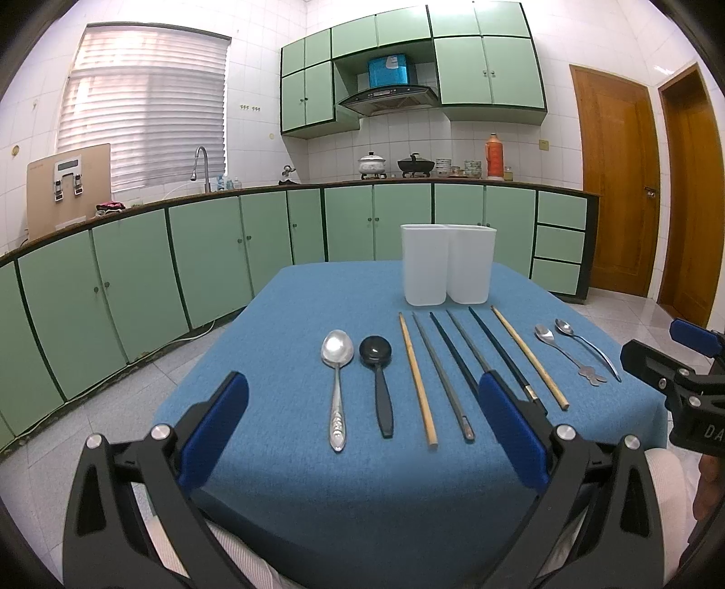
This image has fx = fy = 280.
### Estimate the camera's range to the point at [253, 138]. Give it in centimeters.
206.6 cm.

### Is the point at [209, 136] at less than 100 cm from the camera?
No.

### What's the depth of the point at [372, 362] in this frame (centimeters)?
29.0 cm.

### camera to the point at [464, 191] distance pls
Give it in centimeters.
172.1 cm.

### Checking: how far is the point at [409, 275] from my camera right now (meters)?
0.432 m.

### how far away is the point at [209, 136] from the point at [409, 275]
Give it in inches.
85.7 in.

